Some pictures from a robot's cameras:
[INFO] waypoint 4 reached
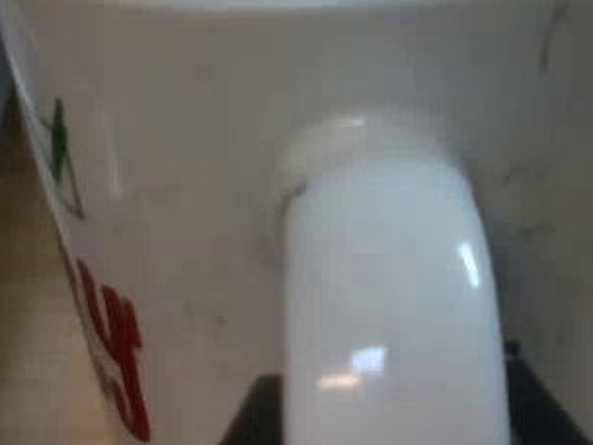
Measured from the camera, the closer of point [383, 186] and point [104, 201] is point [383, 186].
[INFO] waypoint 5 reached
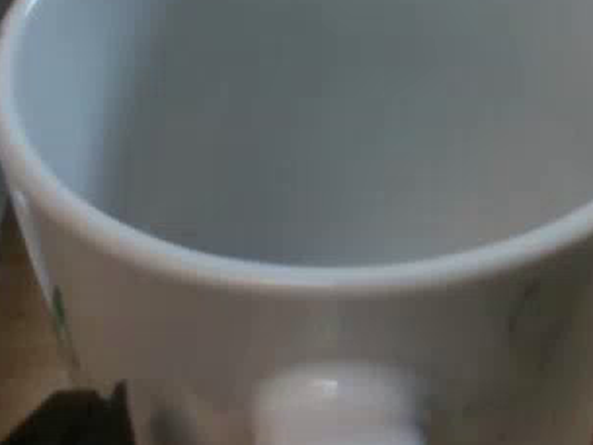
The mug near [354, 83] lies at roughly 184 millimetres from the camera.
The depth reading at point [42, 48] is 143 millimetres.
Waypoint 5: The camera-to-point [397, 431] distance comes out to 115 millimetres.
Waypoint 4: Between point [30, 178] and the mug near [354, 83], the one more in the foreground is the mug near [354, 83].
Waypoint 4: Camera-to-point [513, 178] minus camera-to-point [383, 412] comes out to 34 millimetres.
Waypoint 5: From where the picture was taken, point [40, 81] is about 141 millimetres away.
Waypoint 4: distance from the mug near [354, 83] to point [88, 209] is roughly 37 millimetres
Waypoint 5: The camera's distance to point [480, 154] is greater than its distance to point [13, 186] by 57 millimetres.
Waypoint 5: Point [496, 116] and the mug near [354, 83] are 23 millimetres apart.
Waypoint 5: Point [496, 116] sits 177 millimetres from the camera.
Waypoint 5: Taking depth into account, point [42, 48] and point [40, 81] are 4 millimetres apart.
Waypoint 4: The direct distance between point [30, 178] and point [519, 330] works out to 141 millimetres.
